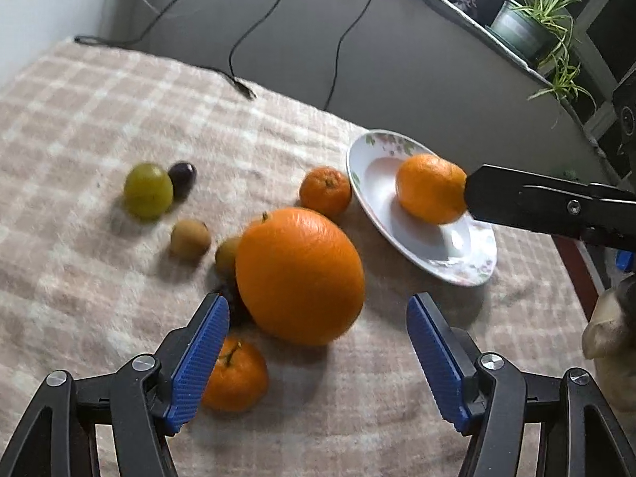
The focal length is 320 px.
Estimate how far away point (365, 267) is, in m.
0.25
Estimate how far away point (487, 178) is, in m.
0.10
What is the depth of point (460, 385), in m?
0.07
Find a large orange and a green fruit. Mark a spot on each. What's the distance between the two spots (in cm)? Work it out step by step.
Large orange: at (299, 268), depth ~ 14.4 cm
Green fruit: at (147, 190), depth ~ 17.3 cm
Gap across the image ~ 10.1 cm
Depth gap = 17.3 - 14.4 = 2.9 cm
Distance = sqrt(gap across the image**2 + depth gap**2) = sqrt(10.1**2 + 2.9**2) = 10.5 cm
